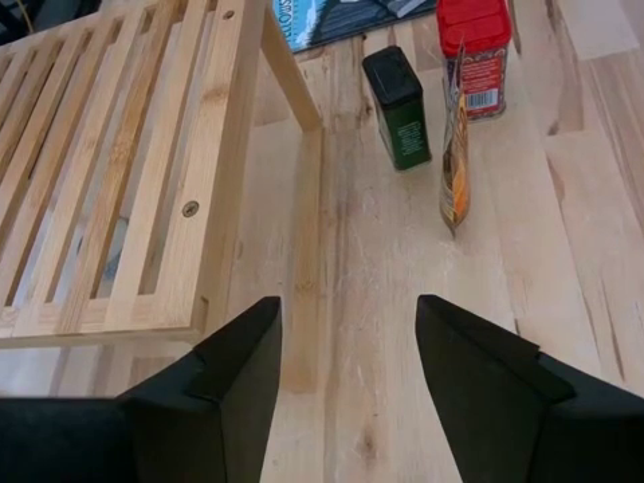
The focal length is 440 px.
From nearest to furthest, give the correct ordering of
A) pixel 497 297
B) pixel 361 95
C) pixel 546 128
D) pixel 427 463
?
pixel 427 463 < pixel 497 297 < pixel 546 128 < pixel 361 95

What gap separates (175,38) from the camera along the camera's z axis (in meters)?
0.29

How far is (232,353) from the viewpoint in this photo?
0.243 feet

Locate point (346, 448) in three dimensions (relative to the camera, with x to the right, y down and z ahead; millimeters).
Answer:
(17, 144, 300)

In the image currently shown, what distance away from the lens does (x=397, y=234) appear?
1.206ft

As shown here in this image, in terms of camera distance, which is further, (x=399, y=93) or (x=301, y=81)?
(x=301, y=81)

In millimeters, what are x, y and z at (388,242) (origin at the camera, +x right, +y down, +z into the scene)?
(55, 1, 367)

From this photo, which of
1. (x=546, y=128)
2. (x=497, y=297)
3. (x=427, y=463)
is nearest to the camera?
(x=427, y=463)

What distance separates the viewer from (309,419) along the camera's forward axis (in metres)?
0.32

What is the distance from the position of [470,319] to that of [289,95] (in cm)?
34.7

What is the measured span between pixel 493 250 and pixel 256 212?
214mm

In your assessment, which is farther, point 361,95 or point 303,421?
point 361,95

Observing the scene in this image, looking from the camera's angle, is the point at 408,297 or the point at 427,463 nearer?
the point at 427,463

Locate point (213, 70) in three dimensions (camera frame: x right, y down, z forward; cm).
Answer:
(-6.3, -9.9, 24.9)

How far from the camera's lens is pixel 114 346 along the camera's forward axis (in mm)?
393

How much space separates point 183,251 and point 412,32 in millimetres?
396

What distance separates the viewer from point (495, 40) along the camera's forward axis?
32.5 cm

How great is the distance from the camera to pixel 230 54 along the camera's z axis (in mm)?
251

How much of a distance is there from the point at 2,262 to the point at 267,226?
0.22 m

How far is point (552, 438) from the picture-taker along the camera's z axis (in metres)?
0.06

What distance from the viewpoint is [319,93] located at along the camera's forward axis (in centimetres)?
47.5

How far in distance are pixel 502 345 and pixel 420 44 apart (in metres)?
0.46

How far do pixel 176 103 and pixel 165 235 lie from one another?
3.23 inches
